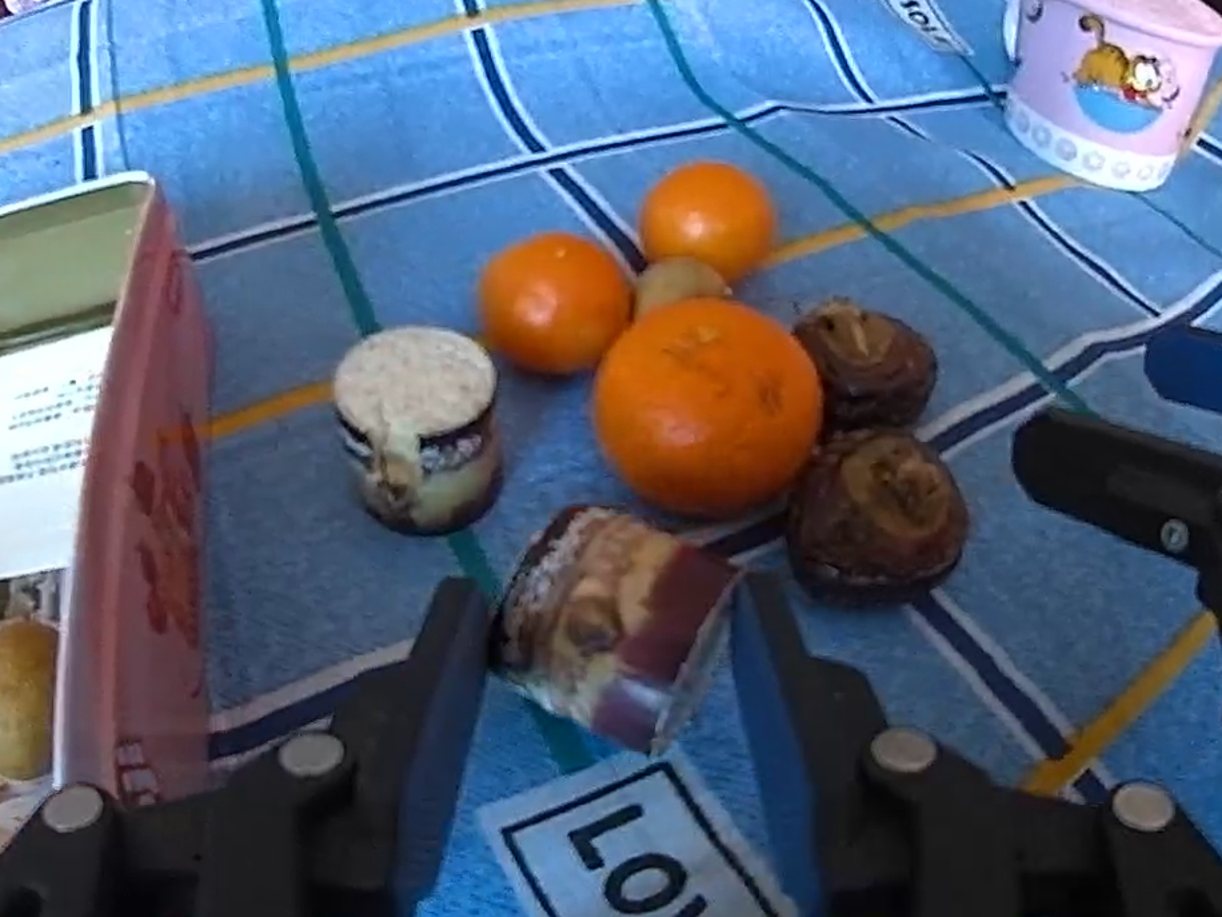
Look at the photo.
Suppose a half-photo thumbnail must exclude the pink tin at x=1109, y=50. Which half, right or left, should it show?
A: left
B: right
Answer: A: left
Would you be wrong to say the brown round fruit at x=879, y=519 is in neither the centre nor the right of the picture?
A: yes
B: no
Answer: A: yes
